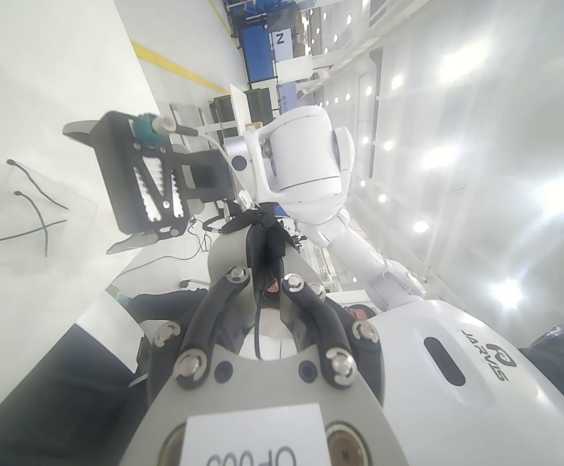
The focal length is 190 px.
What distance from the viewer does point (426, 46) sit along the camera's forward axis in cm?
350.9

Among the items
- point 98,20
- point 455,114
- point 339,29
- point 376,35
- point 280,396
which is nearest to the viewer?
point 280,396

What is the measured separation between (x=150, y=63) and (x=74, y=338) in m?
2.025

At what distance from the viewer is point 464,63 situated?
3007 mm

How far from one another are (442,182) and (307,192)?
4.633 m

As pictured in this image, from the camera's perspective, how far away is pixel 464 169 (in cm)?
319.1

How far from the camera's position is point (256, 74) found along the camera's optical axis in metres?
5.127

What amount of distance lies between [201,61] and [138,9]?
1227 mm

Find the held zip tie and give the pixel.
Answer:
[258,322]

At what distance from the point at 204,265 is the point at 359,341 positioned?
2.140 meters

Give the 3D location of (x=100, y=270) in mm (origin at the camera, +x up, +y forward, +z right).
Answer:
(-63, 320, -278)

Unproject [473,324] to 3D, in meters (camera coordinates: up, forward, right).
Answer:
(-0.164, 0.348, 0.358)

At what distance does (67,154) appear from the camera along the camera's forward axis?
294mm

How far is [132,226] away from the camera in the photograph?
115mm

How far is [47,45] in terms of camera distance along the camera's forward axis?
286 millimetres

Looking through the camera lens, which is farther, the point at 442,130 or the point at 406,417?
the point at 442,130

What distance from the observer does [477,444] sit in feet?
0.801

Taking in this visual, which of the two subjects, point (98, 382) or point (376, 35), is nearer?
point (98, 382)
